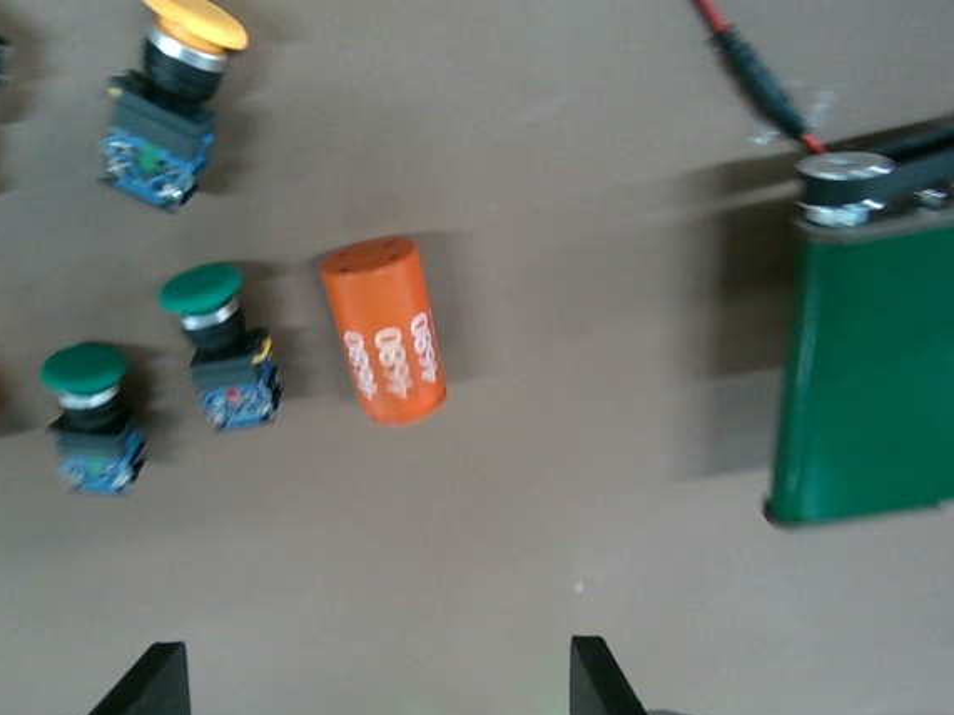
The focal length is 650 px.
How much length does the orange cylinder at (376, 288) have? 0.088 meters
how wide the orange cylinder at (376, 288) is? 0.043 meters
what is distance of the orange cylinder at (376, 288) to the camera 0.282 meters
